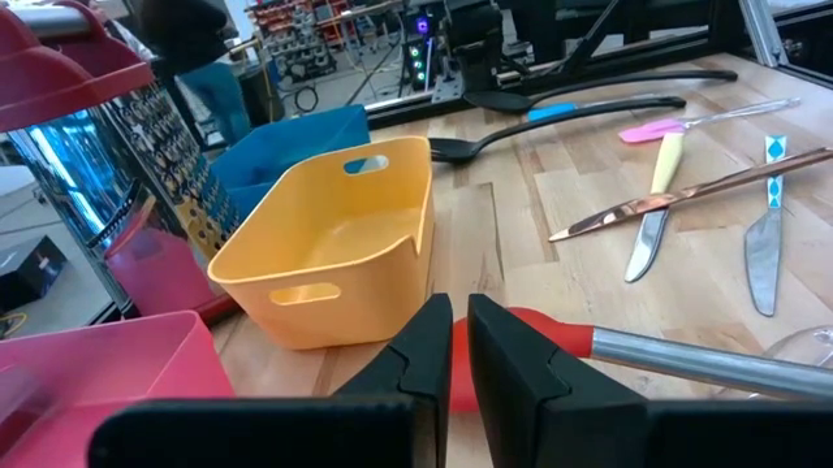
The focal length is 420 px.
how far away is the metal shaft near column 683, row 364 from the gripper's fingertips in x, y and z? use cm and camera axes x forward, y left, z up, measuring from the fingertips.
(7.6, -10.7, -3.7)
